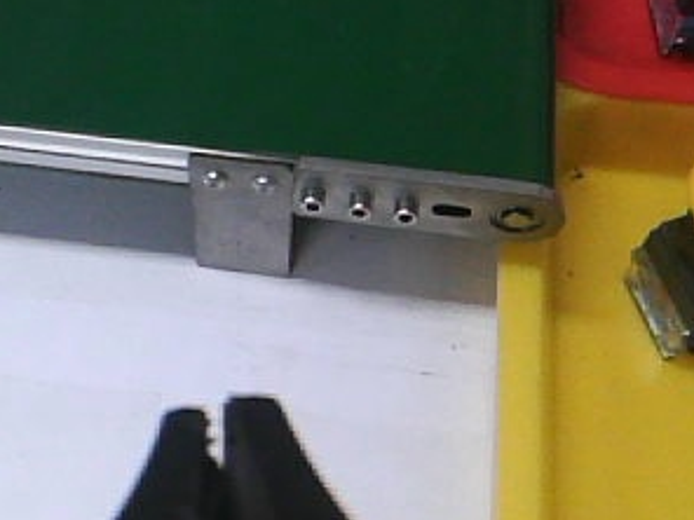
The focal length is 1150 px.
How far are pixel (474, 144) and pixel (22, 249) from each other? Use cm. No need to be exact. 17 cm
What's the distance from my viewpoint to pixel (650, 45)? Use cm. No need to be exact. 46 cm
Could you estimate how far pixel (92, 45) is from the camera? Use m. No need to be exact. 0.36 m
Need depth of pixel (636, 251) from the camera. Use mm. 394 mm
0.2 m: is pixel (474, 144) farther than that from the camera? Yes
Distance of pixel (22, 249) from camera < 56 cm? Yes
